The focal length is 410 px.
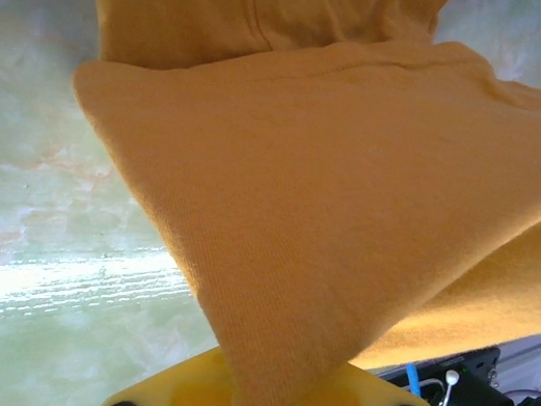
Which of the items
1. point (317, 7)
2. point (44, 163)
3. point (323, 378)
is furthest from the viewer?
point (317, 7)

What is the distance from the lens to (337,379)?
7.2 centimetres

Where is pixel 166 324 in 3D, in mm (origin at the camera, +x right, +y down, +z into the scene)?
(-66, 77, 256)

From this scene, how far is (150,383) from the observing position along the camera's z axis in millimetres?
69

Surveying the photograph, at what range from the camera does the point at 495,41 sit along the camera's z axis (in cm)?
35.7

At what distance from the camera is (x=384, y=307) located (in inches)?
3.51

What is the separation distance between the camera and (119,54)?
0.192 m

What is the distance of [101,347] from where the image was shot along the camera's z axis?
236 millimetres

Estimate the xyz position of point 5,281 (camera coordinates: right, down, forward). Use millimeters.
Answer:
(-133, 40, 199)

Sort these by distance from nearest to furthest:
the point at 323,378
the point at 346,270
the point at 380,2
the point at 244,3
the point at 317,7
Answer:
1. the point at 323,378
2. the point at 346,270
3. the point at 244,3
4. the point at 317,7
5. the point at 380,2

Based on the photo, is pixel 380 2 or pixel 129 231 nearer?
pixel 129 231

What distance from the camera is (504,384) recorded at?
589 mm

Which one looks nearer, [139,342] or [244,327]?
[244,327]

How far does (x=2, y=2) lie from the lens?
0.169m

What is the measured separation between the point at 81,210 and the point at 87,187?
0.041 ft

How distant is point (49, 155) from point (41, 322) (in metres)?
0.091

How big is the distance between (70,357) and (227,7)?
0.698 ft

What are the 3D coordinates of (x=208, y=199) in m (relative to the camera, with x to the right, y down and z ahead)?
(-0.017, -0.001, 0.109)

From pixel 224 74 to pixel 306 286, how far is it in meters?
0.142

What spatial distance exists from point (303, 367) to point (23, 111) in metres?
0.178

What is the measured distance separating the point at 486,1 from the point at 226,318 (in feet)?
1.206

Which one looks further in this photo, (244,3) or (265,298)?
(244,3)

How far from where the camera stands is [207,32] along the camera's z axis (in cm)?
21.0
